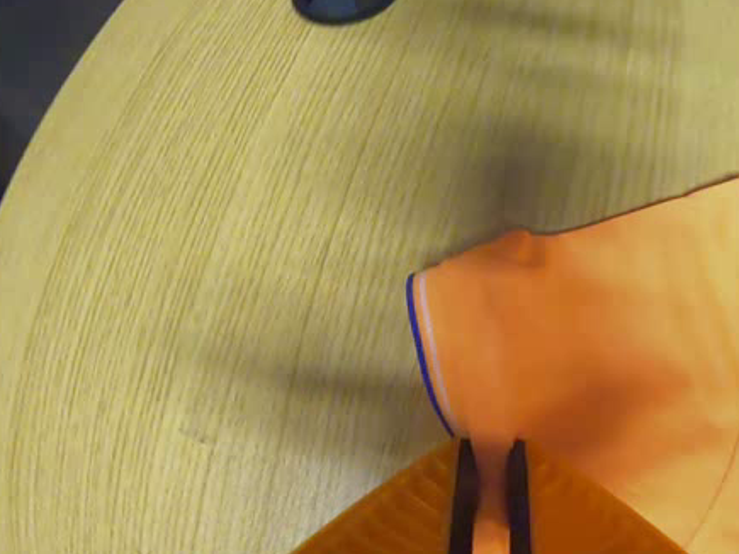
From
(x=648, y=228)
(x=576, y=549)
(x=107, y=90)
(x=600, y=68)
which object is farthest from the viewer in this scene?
(x=107, y=90)

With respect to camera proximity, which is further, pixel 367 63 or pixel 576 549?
pixel 367 63

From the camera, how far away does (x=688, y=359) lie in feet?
0.513

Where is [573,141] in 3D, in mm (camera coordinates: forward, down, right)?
(195, -60, 79)

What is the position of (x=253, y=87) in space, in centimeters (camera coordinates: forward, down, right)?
(23.3, -9.6, -5.7)

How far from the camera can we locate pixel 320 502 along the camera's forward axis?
0.587 feet

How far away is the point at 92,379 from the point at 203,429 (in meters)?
0.060

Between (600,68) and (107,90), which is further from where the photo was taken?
(107,90)

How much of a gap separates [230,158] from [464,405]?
14.8 cm

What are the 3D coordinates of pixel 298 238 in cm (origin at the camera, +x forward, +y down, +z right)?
(20.7, -1.6, -2.8)

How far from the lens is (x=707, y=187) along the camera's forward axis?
17.5 centimetres

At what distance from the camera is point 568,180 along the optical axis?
0.191 metres

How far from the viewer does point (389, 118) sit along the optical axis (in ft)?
0.702

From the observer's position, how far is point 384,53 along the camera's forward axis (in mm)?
224

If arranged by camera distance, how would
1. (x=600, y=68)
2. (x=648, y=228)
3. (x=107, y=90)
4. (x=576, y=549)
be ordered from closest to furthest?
(x=576, y=549) → (x=648, y=228) → (x=600, y=68) → (x=107, y=90)

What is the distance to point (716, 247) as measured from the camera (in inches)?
6.56

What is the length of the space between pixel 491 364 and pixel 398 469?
0.176ft

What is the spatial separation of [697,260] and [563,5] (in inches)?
5.92

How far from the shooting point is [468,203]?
19.7 centimetres

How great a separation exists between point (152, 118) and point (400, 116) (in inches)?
4.89

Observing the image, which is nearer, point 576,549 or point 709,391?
point 576,549

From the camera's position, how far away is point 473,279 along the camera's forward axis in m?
0.178

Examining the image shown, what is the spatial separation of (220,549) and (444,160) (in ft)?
0.636
